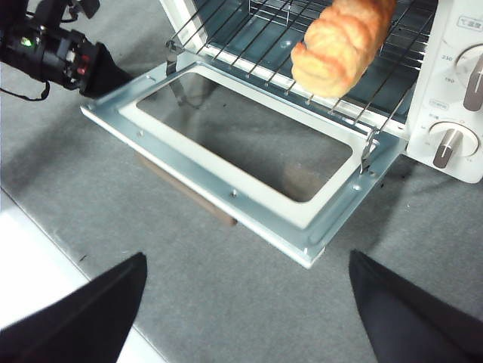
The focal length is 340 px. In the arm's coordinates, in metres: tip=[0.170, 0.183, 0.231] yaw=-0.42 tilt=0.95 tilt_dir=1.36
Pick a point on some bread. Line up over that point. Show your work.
Bread: at (339, 41)
Spot straight below the gripper: (314, 338)
Gap right in the picture ~ 0.054 m
Gap up in the picture ~ 0.200 m
Picture right, in the arm's axes = (cos(yaw), sin(yaw)) = (cos(-0.42), sin(-0.42)) = (0.913, -0.408)
Picture up, in the arm's axes = (-sin(yaw), cos(yaw)) = (0.408, 0.913)
Move = gap right * picture right + gap up * picture up = 0.054 * (0.913, -0.408) + 0.200 * (0.408, 0.913) = (0.131, 0.161) m
New position = tip + move = (0.170, 0.183) + (0.131, 0.161) = (0.301, 0.344) m
Distance to move = sqrt(0.131**2 + 0.161**2) = 0.208 m
Lined up already (within 0.02 m)? 0.208 >= 0.02, so no
